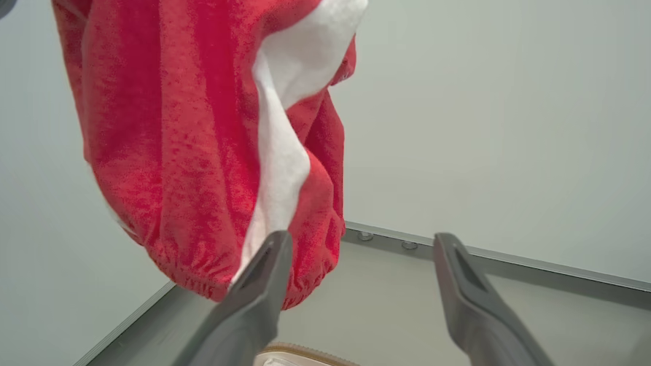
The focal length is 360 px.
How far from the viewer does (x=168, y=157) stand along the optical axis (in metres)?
0.129

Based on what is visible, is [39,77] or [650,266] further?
[650,266]

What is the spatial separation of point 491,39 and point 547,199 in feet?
0.914

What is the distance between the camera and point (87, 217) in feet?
1.781

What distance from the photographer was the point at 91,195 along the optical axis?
0.544m

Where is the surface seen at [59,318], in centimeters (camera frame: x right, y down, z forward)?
(-38.6, 19.7, 52.1)

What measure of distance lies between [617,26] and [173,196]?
571 mm

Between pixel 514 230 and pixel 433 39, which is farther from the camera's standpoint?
pixel 514 230

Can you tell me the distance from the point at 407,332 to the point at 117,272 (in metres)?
0.505

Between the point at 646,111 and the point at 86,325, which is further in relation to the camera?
the point at 86,325

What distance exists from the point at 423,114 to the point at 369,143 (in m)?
0.118

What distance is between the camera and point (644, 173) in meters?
0.499

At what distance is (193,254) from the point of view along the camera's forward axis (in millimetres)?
137

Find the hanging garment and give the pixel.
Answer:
(189, 134)

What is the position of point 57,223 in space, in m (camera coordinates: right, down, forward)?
(-0.368, 0.056, 0.507)

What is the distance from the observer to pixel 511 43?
0.508 m

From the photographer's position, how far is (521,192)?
1.956ft

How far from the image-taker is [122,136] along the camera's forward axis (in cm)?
13.6
